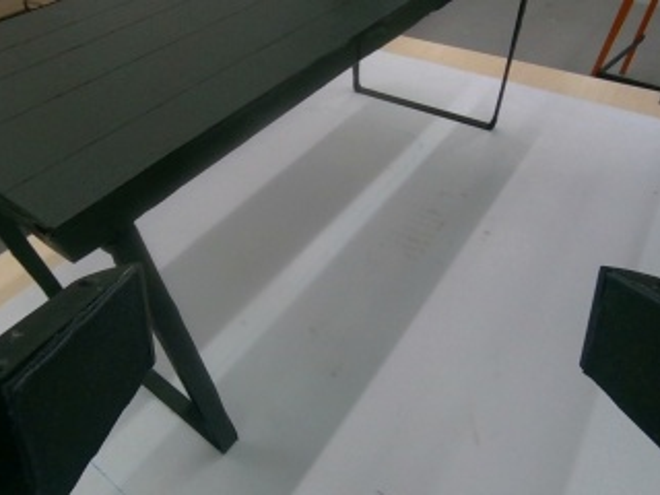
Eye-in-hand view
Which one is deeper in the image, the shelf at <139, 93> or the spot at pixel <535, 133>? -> The spot at pixel <535, 133>.
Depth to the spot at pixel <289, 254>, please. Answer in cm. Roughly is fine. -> 39 centimetres.
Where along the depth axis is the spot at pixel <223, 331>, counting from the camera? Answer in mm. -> 337 millimetres.
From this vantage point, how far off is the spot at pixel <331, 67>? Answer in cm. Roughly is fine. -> 20 centimetres.
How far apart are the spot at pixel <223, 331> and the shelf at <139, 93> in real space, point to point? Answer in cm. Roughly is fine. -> 21 centimetres.
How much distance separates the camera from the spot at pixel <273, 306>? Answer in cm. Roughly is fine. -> 35 centimetres.
